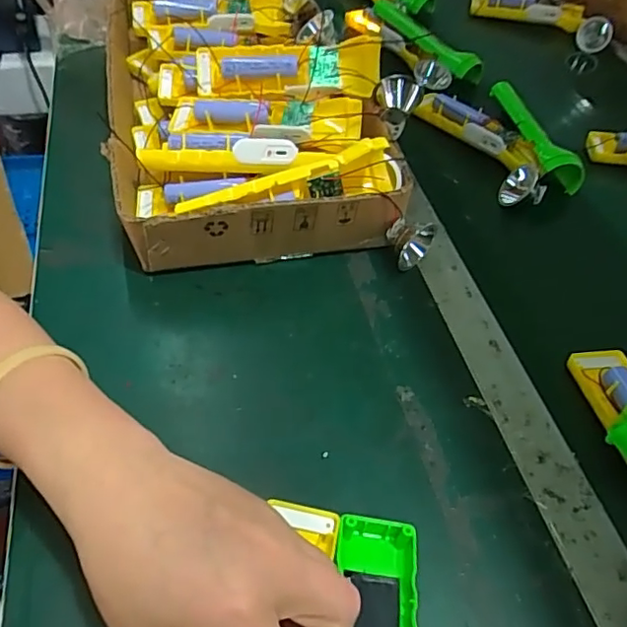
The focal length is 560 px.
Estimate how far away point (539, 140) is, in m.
0.569
